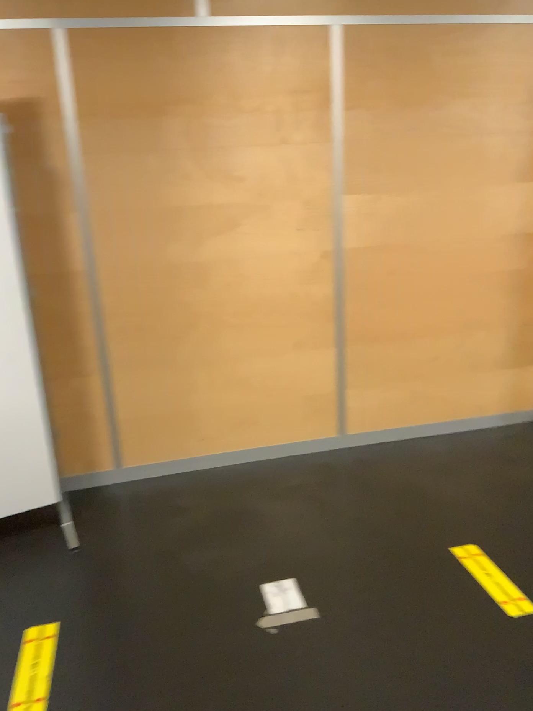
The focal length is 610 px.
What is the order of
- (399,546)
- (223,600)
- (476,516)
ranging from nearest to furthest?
(223,600) < (399,546) < (476,516)

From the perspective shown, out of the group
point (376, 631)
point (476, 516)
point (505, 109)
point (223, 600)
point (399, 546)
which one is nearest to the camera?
point (376, 631)

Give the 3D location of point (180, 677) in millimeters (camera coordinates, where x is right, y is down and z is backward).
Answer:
(-258, 972, -1854)

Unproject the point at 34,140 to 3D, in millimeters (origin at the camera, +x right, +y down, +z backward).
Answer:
(-952, -879, -2507)

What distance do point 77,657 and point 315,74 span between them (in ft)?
8.20

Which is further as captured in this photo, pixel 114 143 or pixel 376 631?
pixel 114 143

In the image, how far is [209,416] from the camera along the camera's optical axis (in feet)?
10.2

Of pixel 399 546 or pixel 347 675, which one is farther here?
pixel 399 546

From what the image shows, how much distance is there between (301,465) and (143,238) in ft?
4.48

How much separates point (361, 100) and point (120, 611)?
7.80 ft

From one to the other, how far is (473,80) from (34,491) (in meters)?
2.73

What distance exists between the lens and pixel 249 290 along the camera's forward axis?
2.96 m

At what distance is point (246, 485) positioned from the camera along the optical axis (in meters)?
2.99

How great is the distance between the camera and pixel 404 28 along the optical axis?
277 centimetres

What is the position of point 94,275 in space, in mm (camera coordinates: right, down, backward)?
(-783, -363, -2789)

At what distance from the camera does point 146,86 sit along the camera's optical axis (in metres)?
2.61

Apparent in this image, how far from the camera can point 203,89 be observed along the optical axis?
2659 mm

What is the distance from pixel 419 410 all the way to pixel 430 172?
1254 mm

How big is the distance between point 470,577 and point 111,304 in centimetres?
190

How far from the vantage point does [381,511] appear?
8.82 feet

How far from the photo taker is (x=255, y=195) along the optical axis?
2.83 meters

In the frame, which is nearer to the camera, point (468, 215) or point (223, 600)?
point (223, 600)

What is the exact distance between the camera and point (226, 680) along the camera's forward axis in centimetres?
183
